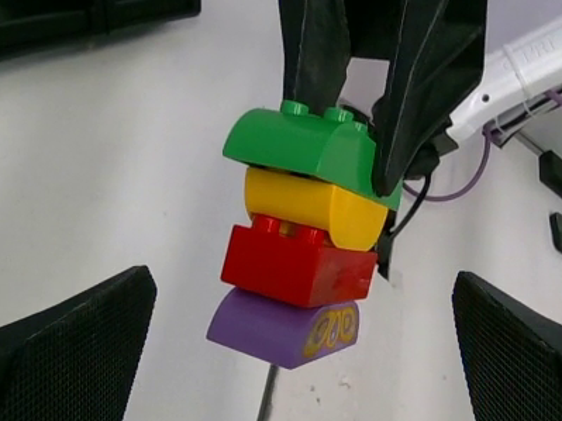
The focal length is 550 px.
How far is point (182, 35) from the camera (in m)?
0.60
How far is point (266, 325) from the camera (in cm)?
16.7
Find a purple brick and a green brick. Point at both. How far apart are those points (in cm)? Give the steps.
Purple brick: at (288, 337), depth ≈ 16.5 cm
Green brick: at (328, 148), depth ≈ 16.3 cm
Offset in the image plane ≈ 5.7 cm
Depth offset = 16.5 − 16.3 = 0.2 cm
Straight-line distance = √(offset in the image plane² + depth offset²) = √(5.7² + 0.2²) = 5.7 cm
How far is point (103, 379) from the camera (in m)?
0.12
